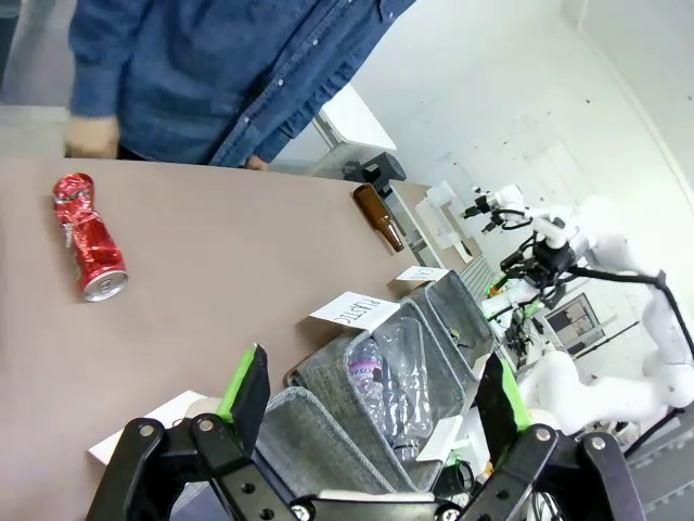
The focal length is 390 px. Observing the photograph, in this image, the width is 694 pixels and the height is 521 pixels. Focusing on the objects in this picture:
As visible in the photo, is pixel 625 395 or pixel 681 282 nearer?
pixel 625 395

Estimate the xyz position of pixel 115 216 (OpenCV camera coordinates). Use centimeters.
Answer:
(-27.8, -6.0, 41.4)

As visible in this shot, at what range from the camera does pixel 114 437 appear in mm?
274

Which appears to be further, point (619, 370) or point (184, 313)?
point (619, 370)

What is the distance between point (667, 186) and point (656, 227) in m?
0.362

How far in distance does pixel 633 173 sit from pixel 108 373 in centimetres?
353.8

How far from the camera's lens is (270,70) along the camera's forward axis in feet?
1.828

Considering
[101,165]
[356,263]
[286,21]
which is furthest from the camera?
[356,263]

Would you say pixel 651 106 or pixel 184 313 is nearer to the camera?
pixel 184 313

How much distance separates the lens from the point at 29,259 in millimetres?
300

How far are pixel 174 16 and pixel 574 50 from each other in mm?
3545

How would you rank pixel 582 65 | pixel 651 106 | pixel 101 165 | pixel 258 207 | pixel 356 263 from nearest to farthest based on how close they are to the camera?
pixel 101 165 < pixel 258 207 < pixel 356 263 < pixel 651 106 < pixel 582 65

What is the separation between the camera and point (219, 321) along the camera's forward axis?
1.527 feet

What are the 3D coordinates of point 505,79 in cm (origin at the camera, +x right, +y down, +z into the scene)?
(141.6, -166.3, 304.3)

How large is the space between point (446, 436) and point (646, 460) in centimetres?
344.5

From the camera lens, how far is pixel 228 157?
673mm

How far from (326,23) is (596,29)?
341.9cm

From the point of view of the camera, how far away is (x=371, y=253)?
90.1 centimetres

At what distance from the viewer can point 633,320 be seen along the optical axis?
2598 mm

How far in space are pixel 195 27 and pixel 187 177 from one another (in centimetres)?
22.4

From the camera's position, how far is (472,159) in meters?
3.338

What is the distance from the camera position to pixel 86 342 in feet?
1.035

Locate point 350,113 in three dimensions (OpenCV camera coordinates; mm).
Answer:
(16, -650, 1590)
